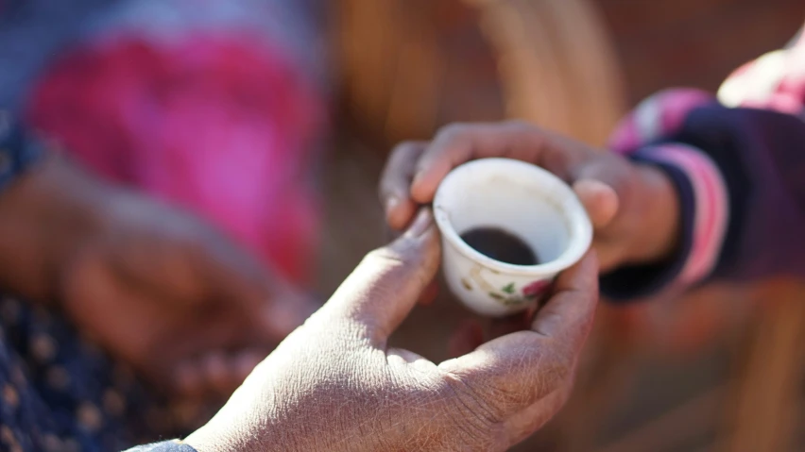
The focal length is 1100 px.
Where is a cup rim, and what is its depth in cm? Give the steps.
Location: (514, 269)
Edge pixels: (435, 199), (591, 241)
Apparent span = sqrt((591 - 435)**2 + (241 - 199)**2) = 162 px
Actual span ~ 6.1 cm
Distance from the camera = focal length * actual span / apparent span = 1100 * 6.1 / 162 = 41.4 cm
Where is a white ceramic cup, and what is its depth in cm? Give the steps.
Location: (515, 215)
Edge pixels: (494, 315), (519, 160)
Apparent span = sqrt((519 - 494)**2 + (315 - 160)**2) = 157 px
Actual span ~ 6.1 cm
Distance from the camera = focal length * actual span / apparent span = 1100 * 6.1 / 157 = 42.7 cm
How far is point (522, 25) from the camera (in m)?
0.573
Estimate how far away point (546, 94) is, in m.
0.571
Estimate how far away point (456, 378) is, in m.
0.382
